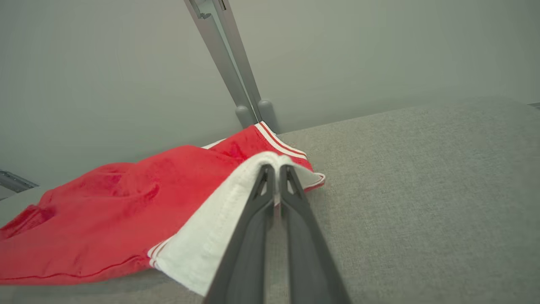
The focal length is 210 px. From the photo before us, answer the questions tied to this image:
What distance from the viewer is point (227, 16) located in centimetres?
41.9

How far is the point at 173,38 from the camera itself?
1.444 ft

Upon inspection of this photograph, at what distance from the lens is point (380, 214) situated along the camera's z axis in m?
0.21

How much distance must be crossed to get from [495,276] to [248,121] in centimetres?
55.8

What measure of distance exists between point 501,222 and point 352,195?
13.7cm

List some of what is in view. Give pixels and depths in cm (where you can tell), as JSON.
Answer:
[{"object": "metal post", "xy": [227, 63], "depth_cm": 49.4}, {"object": "garment", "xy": [105, 211]}]

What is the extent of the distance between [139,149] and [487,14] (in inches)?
38.71

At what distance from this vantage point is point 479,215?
194 mm

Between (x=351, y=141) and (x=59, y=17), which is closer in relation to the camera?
(x=351, y=141)

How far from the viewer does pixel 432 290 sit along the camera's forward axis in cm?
16.7

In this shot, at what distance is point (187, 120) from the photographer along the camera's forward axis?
0.61 metres

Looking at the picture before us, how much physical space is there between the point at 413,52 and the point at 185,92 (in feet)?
1.85

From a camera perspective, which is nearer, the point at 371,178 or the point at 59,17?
the point at 371,178

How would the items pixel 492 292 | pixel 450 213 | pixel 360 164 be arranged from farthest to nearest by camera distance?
pixel 360 164 → pixel 450 213 → pixel 492 292

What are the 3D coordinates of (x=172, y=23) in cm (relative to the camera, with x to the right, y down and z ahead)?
(-19.7, -26.0, 41.8)

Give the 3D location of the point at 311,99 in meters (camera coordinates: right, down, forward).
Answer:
(0.119, -0.144, 0.583)

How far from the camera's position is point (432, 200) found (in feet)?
0.70

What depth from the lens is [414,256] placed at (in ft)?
0.61
